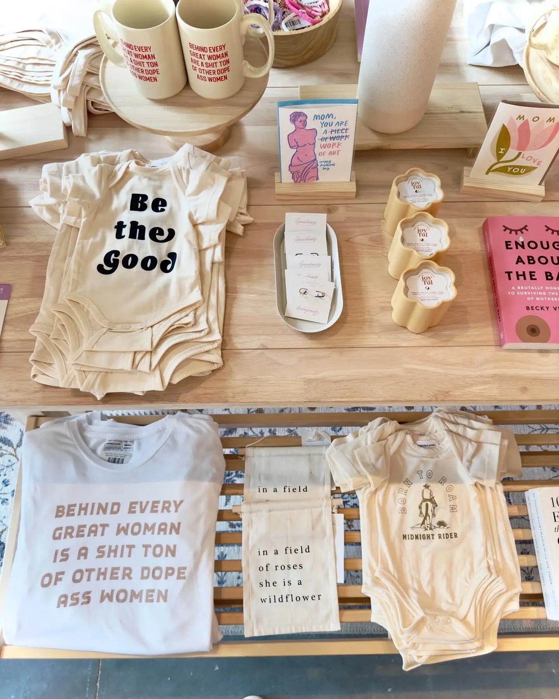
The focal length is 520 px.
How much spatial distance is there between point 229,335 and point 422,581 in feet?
2.05

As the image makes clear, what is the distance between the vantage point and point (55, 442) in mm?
1103

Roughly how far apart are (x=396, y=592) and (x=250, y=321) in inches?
23.8

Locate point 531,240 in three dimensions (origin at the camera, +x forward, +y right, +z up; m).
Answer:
(0.97, 0.47, 0.20)

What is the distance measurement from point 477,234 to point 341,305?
1.04 ft

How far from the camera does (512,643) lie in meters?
1.07

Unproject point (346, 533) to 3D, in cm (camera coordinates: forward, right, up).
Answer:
(113, 15, -40)

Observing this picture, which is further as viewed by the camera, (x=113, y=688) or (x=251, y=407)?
(x=113, y=688)

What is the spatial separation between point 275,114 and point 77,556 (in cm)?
101

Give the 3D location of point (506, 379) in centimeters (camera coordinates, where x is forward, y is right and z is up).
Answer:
(89, 39, -5)

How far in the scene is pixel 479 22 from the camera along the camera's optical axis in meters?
1.12

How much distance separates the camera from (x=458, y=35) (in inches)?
45.8

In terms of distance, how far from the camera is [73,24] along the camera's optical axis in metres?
1.10

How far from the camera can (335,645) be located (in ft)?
3.55

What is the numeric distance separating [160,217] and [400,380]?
52cm

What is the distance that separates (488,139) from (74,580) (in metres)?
1.15

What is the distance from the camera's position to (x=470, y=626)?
992 millimetres

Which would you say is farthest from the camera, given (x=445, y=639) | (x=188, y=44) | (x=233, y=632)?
(x=233, y=632)

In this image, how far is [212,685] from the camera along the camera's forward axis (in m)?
1.34

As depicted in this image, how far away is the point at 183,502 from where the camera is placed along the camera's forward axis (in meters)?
1.05

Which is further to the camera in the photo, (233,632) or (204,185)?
(233,632)

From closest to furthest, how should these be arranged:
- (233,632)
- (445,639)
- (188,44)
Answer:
(188,44) → (445,639) → (233,632)
